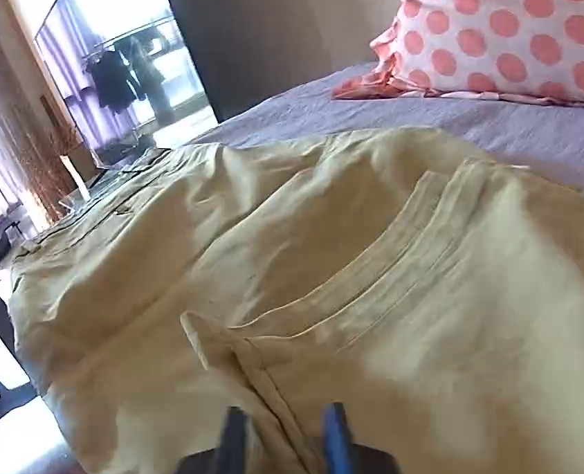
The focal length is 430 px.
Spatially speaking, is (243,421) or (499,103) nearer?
(243,421)

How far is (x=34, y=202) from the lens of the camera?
8.536ft

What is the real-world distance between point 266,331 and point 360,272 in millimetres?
52

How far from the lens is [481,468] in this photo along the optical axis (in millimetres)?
102

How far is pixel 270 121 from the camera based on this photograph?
0.48m

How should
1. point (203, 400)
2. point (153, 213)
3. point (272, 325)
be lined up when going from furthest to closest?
1. point (153, 213)
2. point (272, 325)
3. point (203, 400)

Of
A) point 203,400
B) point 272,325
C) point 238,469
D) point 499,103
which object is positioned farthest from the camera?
point 499,103

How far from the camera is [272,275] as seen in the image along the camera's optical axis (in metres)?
0.21

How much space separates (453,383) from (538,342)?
3.5cm

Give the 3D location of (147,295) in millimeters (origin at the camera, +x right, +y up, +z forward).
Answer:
(-81, -31, 227)

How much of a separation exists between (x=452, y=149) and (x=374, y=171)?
51 mm

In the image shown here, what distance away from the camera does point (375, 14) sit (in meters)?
0.64

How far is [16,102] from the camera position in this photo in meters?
2.45

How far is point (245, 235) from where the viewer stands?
0.788ft

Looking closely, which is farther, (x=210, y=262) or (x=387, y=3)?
(x=387, y=3)

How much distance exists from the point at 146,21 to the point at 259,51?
0.874 ft

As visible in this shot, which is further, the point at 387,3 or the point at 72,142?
the point at 72,142

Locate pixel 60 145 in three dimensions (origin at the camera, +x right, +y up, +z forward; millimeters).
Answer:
(-1599, 700, 2632)

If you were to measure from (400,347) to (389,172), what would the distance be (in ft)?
0.42

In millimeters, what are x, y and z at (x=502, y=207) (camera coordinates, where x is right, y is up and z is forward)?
(98, 17, 183)

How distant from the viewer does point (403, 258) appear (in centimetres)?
19.1

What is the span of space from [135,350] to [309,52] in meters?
0.75

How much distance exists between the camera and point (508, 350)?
0.13 meters
